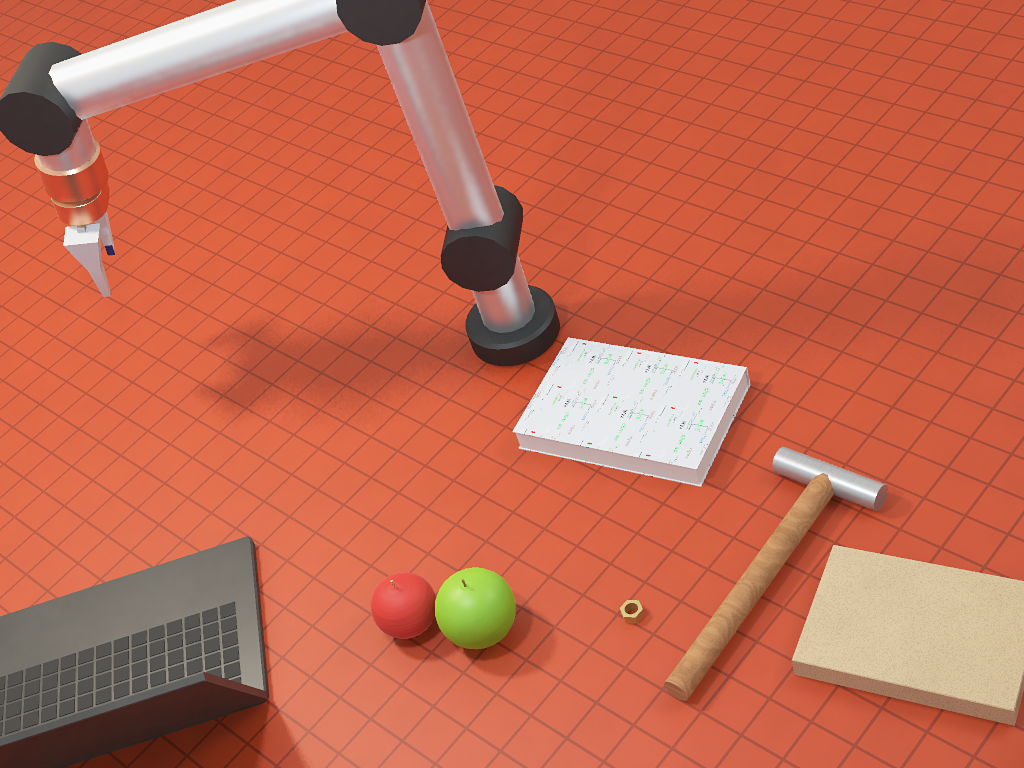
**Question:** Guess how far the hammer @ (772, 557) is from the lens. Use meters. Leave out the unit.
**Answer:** 1.39

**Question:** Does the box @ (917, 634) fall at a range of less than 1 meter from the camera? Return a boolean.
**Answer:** false

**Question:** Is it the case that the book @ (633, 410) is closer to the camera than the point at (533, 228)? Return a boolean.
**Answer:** true

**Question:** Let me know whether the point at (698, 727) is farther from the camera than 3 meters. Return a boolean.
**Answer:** false

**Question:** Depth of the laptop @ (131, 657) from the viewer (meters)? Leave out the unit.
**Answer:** 1.51

